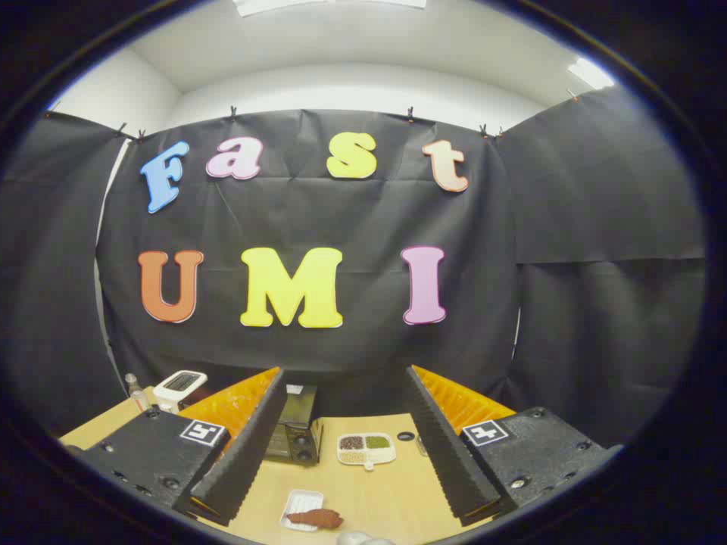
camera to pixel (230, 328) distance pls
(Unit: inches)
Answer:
29.3
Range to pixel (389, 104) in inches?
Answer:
34.3
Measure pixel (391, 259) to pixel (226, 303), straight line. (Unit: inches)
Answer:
24.1
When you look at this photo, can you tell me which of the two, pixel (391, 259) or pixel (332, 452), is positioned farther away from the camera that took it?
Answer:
pixel (391, 259)
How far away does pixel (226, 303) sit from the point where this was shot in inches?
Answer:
29.7
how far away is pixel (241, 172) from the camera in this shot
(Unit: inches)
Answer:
30.9
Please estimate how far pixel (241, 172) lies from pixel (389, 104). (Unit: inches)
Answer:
29.8
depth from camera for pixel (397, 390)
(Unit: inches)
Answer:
31.4
